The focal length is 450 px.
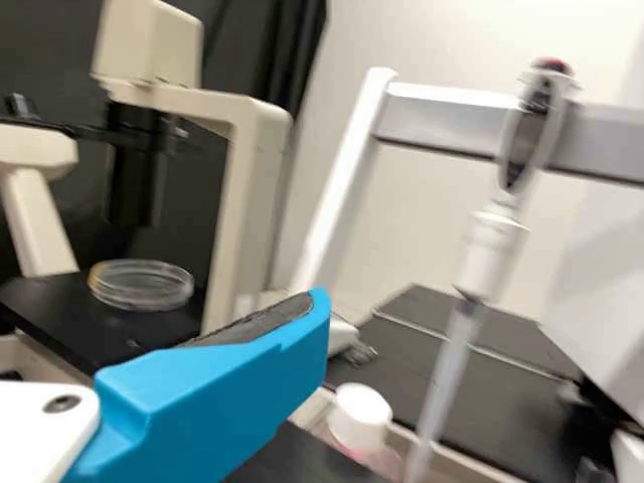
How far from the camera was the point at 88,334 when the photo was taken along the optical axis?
0.38 meters

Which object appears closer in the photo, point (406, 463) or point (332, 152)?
point (406, 463)

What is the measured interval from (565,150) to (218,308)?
0.27m

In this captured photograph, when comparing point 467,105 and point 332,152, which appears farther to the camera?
point 332,152

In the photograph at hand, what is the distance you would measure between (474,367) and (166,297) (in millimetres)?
342

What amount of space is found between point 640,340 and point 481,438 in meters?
0.14

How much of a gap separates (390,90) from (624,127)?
16.5cm

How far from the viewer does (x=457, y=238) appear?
3.243 ft

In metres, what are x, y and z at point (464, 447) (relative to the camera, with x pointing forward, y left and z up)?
(0.348, -0.109, -0.157)

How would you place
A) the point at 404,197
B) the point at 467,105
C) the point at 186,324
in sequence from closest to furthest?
the point at 467,105 < the point at 186,324 < the point at 404,197

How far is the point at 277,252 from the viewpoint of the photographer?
1262 millimetres

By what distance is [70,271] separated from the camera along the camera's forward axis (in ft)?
1.74

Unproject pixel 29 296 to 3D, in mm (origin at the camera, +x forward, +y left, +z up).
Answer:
(439, 281, -54)

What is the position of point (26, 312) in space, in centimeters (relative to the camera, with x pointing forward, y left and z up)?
(40.4, 26.1, -6.3)

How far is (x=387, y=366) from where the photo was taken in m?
0.47

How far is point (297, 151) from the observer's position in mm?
1207

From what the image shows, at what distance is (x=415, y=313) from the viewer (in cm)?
67.2

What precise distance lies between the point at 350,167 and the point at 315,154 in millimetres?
823

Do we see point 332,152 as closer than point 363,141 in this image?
No

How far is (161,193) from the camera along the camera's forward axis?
0.43m

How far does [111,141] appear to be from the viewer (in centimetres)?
37.7

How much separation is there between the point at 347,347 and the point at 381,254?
0.61 m

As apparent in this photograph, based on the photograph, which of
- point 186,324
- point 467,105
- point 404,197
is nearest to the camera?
point 467,105
